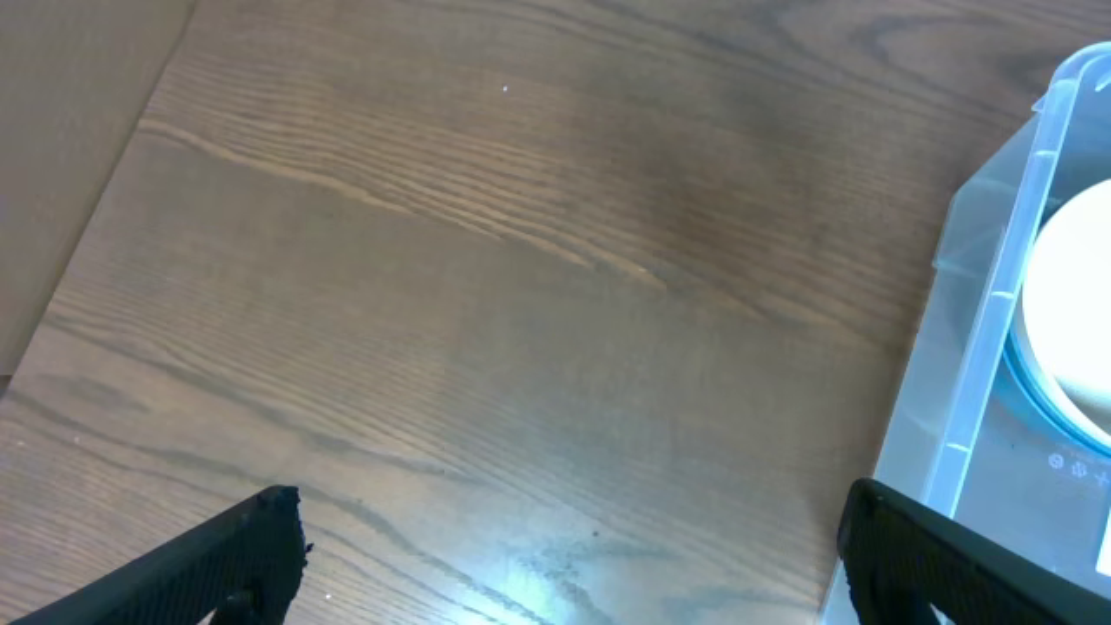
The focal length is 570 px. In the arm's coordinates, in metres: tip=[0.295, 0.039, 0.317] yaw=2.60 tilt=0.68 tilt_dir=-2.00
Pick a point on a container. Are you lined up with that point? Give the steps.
Container: pixel (1019, 497)
Spot straight below the gripper: (599, 456)
Gap right in the picture ≈ 0.283 m
Gap up in the picture ≈ -0.025 m
Picture right, in the arm's axes = (cos(yaw), sin(yaw)) = (cos(2.60), sin(2.60)) = (-0.857, 0.516)
Picture up, in the arm's axes = (-sin(yaw), cos(yaw)) = (-0.516, -0.857)
Move = gap right × picture right + gap up × picture up = 0.283 × (-0.857, 0.516) + (-0.025) × (-0.516, -0.857) = (-0.230, 0.167) m
Target = tip + move = (0.295, 0.039) + (-0.230, 0.167) = (0.065, 0.206) m
Distance to move = √((-0.230)² + 0.167²) = 0.284 m
Lined up (within 0.02 m)? 0.284 ≥ 0.02, so no
